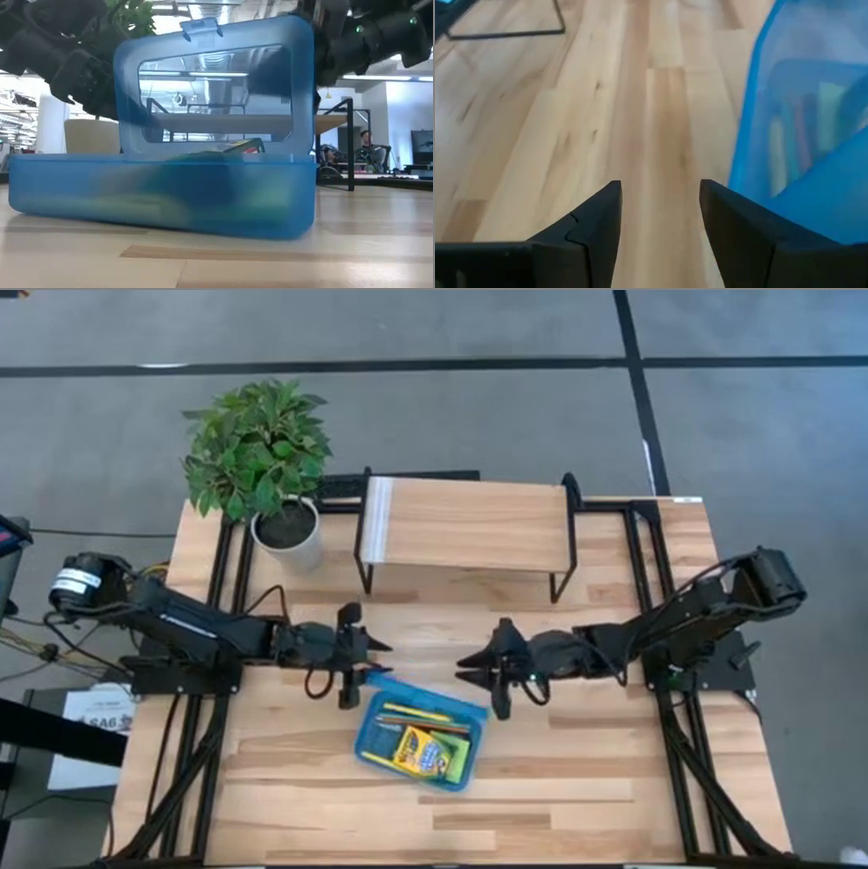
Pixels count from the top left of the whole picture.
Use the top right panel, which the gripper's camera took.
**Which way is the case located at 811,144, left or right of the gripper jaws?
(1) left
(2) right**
(2) right

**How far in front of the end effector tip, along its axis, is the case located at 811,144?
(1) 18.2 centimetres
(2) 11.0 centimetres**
(2) 11.0 centimetres

